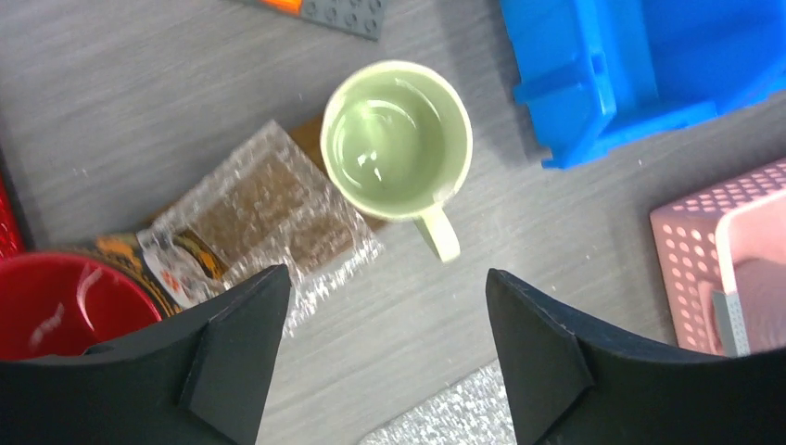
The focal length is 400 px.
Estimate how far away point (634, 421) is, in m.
0.06
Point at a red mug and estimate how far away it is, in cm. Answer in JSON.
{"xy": [65, 297], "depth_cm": 26.0}
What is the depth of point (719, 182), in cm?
39.7
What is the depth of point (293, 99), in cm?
32.2
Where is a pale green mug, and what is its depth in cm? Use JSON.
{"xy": [397, 139], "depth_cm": 31.1}
